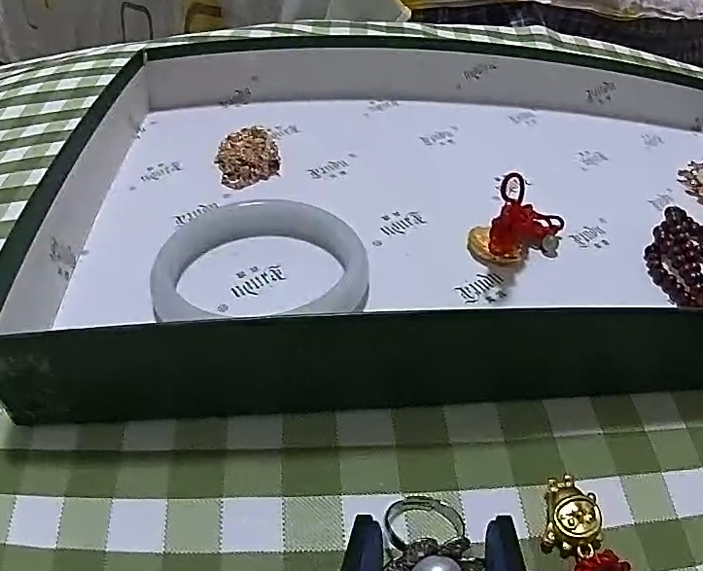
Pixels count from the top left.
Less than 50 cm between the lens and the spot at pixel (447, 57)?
Yes.
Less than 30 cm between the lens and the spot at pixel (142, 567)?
Yes.
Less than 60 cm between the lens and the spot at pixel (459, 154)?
Yes.
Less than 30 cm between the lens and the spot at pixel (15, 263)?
Yes.
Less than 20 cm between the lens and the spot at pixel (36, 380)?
Yes.
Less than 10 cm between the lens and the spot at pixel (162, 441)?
No.
